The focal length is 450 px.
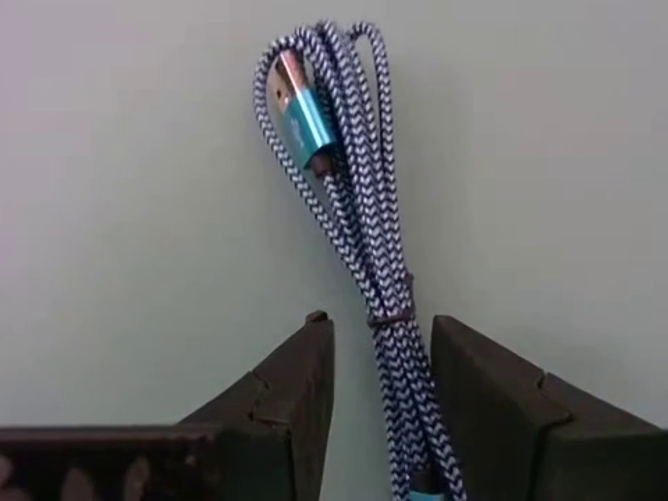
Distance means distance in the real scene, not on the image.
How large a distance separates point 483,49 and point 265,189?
79mm

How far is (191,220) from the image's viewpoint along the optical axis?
0.432ft

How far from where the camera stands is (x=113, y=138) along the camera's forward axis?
5.38 inches

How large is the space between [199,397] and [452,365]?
0.072 metres

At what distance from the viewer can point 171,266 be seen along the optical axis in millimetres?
130

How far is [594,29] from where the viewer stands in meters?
0.137

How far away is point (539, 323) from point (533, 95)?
68 mm

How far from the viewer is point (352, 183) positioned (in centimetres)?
11.1

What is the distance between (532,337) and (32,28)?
0.178 metres

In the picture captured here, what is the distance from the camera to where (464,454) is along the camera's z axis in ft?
0.279

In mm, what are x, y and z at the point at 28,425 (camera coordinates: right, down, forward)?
(-84, 48, 124)

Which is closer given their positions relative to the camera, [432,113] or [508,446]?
[508,446]

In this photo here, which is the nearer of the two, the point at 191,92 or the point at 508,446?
the point at 508,446

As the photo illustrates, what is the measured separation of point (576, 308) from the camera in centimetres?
12.4

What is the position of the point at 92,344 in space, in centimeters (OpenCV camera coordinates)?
(-6.8, 2.6, 12.7)

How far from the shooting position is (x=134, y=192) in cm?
13.4
